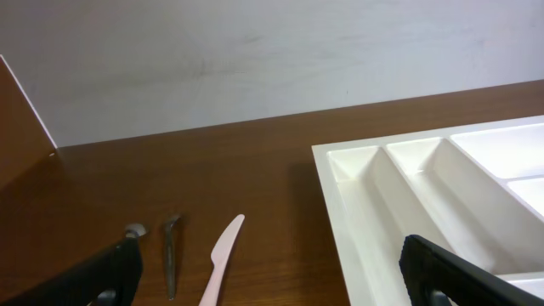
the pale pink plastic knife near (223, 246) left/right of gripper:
left
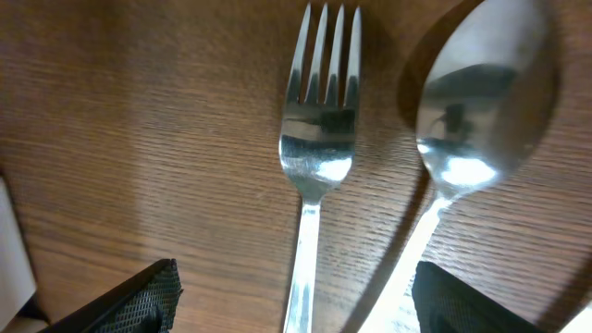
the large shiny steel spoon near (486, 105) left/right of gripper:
right
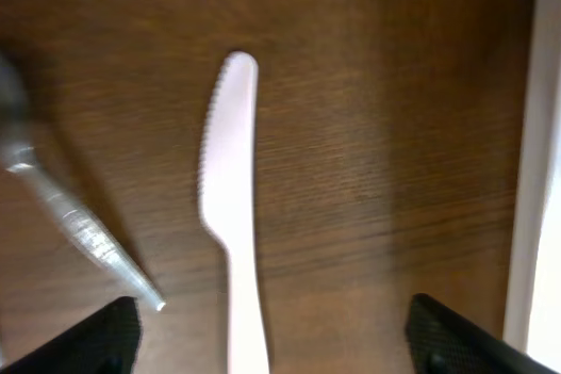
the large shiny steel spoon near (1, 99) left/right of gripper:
left
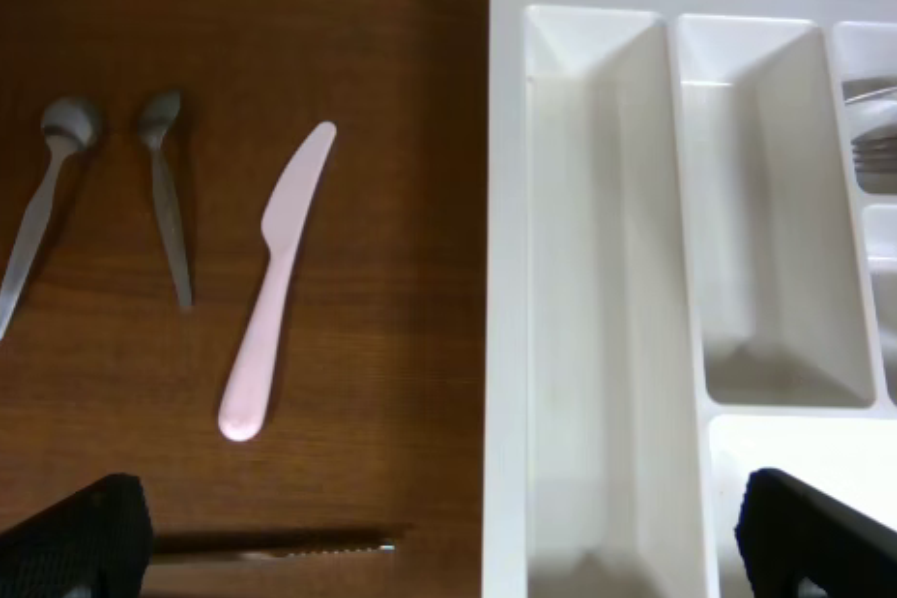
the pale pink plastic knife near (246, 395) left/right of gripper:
left
